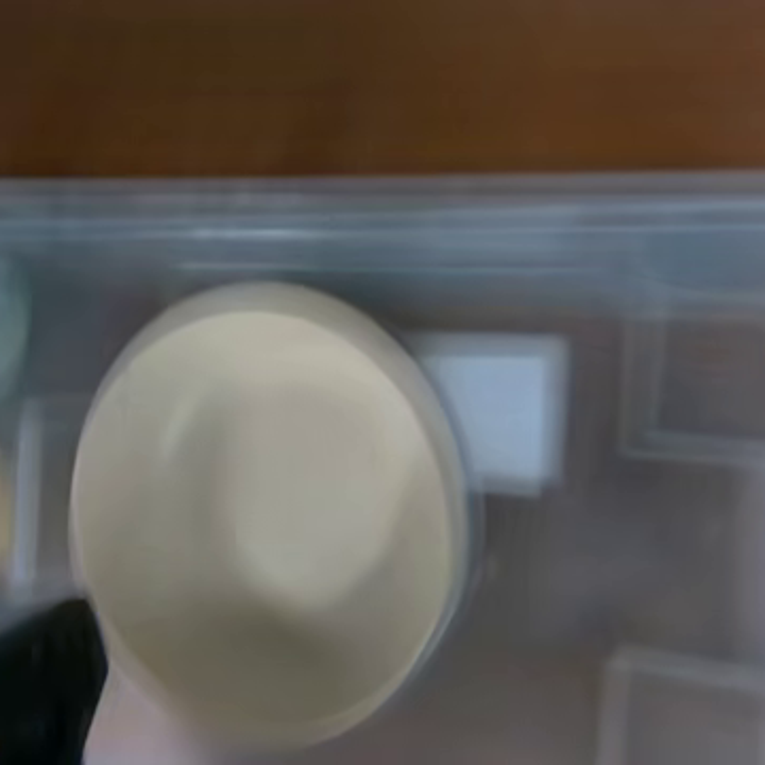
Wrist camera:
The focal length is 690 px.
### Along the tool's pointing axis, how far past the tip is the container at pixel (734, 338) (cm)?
Roughly 21.9 cm ahead of the tips.

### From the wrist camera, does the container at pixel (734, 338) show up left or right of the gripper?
Right.

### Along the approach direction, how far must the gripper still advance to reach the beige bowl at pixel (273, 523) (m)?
The beige bowl at pixel (273, 523): 0.225 m.

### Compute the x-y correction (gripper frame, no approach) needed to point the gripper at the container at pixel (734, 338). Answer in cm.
Aligning the claw with the container at pixel (734, 338) in the tool frame takes 13.4 cm to the right and 4.1 cm down.

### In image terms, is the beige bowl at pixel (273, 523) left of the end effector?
yes

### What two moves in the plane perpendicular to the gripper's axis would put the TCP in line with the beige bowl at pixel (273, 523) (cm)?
It's 8.6 cm to the left and 14.8 cm down.

